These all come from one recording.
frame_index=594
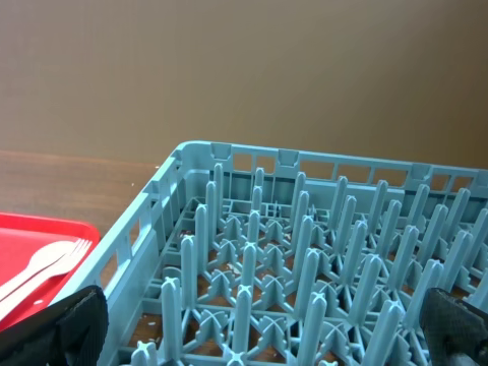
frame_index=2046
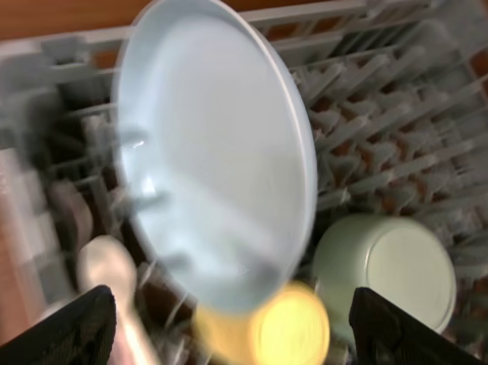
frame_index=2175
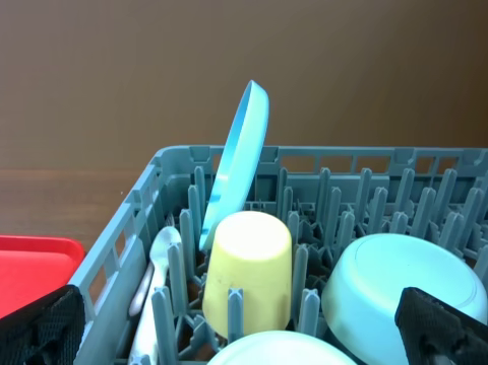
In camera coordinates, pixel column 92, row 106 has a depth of 22.7 inches.
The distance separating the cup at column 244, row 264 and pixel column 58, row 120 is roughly 20.6 inches.
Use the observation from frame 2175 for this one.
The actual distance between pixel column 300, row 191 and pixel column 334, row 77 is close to 8.6 inches.
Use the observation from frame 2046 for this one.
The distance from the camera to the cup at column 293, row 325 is 7.8 inches.
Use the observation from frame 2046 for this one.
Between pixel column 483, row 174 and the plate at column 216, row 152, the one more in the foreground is the plate at column 216, row 152.
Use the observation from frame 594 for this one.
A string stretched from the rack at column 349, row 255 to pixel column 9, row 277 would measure 14.0 inches.
